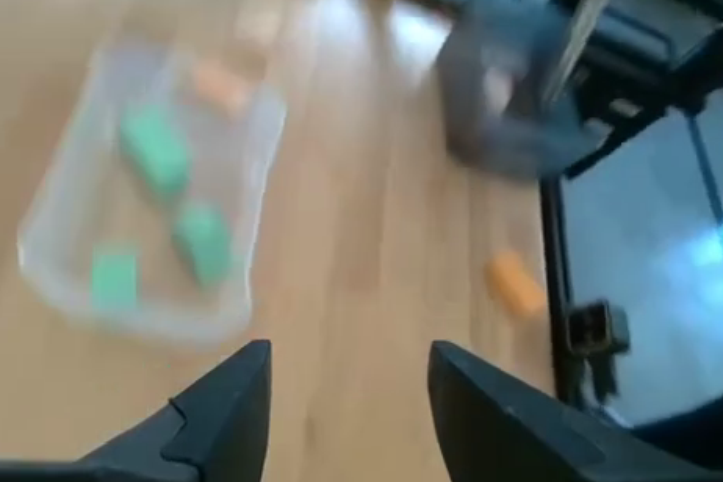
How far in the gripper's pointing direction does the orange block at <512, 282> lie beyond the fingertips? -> 36.8 centimetres.
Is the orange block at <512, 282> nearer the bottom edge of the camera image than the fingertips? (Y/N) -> N.
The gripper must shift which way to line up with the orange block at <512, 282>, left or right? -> Right.
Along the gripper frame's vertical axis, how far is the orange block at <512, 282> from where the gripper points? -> Down: 11.6 centimetres.
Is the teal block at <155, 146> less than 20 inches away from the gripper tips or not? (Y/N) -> Y.
